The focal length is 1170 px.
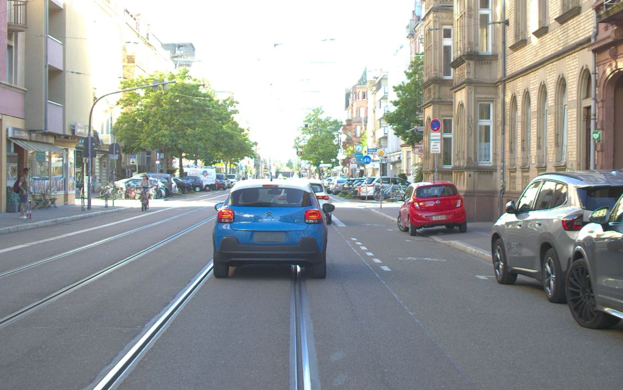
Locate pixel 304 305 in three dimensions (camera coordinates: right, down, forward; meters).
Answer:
(-0.08, 1.35, 14.38)

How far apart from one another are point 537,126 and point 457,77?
44.7 ft

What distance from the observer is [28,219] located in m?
37.9

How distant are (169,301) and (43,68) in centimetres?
3597

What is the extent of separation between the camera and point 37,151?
48510 mm

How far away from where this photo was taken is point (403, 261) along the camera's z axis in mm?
21937

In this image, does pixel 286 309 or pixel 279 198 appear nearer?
pixel 286 309

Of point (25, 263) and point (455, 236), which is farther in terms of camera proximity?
point (455, 236)

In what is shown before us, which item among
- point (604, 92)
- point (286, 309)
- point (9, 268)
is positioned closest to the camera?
point (286, 309)

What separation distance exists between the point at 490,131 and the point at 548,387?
101 ft

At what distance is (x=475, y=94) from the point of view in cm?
3911

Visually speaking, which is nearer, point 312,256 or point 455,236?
point 312,256

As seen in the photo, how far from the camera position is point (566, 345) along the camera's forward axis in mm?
10902

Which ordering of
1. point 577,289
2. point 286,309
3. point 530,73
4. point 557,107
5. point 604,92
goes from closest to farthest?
point 577,289 → point 286,309 → point 604,92 → point 557,107 → point 530,73

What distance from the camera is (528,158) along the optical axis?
118 feet

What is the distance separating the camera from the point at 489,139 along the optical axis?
38.8 metres

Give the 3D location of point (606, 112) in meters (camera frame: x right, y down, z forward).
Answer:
(6.57, -1.82, 26.12)

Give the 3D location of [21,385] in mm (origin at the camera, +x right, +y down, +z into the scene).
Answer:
(-2119, 1377, 8549)

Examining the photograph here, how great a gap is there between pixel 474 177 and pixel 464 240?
37.5 feet

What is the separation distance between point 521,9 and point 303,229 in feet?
72.5

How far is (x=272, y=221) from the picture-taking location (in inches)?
659

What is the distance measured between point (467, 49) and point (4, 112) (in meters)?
17.1

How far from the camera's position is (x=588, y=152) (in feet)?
92.2
